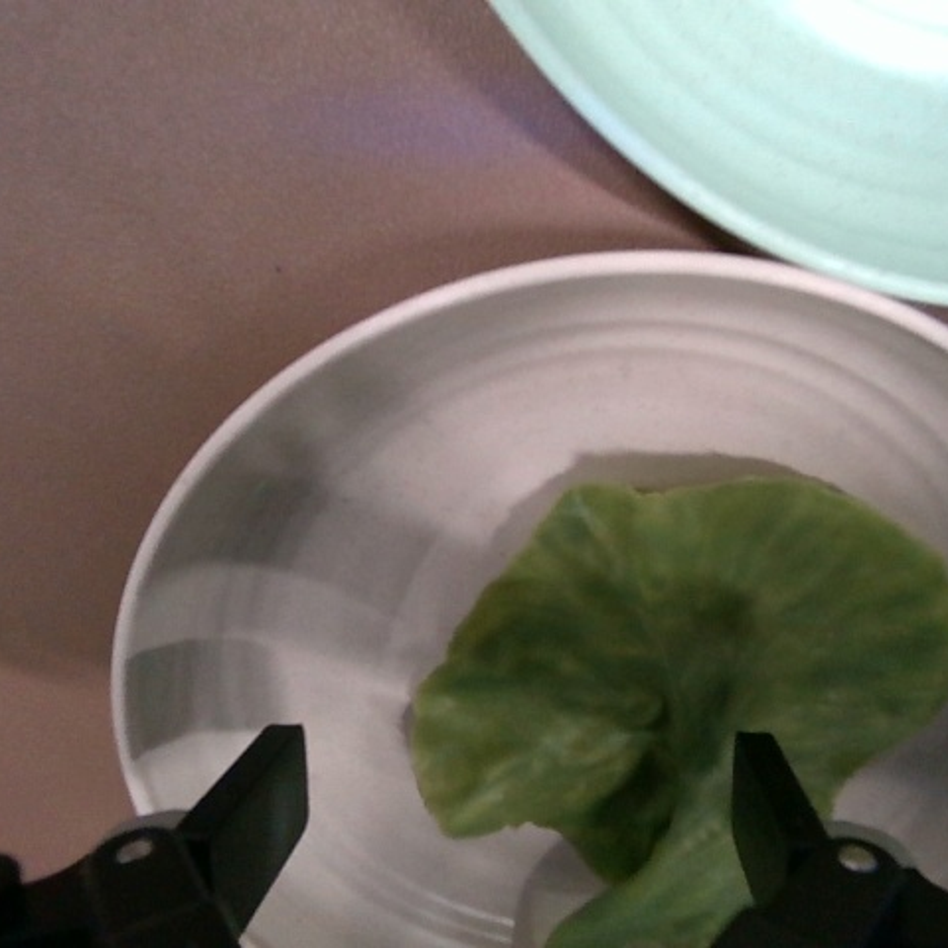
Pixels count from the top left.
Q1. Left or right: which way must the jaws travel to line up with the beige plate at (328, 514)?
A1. left

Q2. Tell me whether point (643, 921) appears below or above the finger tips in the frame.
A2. below

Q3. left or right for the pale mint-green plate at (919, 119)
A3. right

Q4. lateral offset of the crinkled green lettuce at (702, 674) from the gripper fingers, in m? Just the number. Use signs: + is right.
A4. 0.037

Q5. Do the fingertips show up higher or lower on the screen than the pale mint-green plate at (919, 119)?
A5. lower

